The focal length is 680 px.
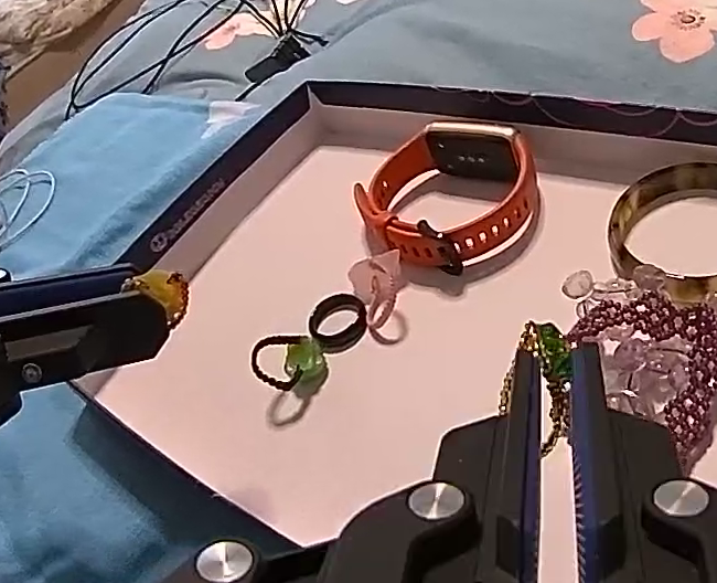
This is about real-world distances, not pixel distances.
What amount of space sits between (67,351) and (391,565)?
0.372ft

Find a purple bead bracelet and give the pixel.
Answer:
[662, 340]

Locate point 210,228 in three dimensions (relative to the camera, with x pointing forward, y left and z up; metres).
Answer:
(0.309, 0.070, 0.027)

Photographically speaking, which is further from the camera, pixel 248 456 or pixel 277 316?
pixel 277 316

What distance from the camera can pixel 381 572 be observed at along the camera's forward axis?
73 millimetres

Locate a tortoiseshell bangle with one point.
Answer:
[701,230]

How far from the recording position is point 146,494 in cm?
23.0

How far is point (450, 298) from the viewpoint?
236 millimetres

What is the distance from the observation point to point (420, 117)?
297 millimetres

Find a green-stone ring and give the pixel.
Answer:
[295, 361]

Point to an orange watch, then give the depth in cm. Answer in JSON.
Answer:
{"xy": [459, 191], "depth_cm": 27.5}

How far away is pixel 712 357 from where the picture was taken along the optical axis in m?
0.17

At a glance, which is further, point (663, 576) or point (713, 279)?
point (713, 279)

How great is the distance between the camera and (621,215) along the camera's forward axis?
0.22 meters

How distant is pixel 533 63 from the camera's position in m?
0.44

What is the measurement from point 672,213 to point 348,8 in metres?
0.65

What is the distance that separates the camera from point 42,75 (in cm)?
195.9

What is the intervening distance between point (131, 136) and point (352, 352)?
289mm

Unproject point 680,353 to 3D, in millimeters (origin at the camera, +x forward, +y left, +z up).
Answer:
(170, -87, -19)

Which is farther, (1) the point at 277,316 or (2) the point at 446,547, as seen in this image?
(1) the point at 277,316

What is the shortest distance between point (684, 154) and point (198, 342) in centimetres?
20.3

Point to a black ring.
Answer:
[336,322]
